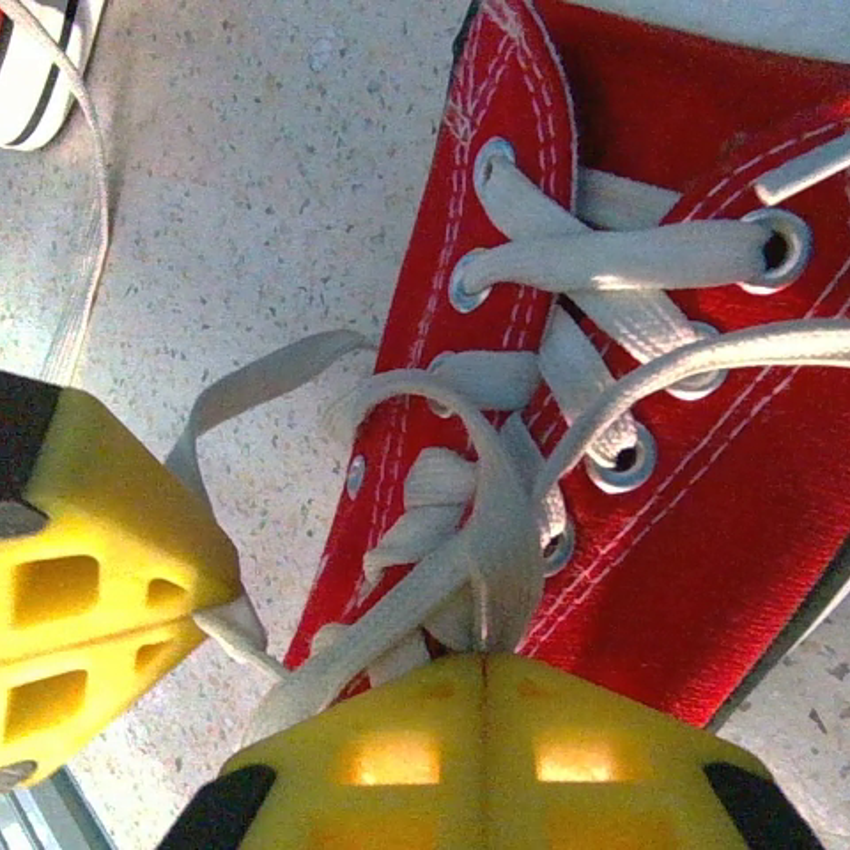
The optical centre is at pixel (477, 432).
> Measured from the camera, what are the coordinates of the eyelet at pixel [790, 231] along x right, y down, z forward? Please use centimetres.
(3.7, -2.4, 8.1)
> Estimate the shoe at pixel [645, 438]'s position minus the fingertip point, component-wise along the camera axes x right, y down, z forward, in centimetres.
(2.1, -3.4, 0.0)
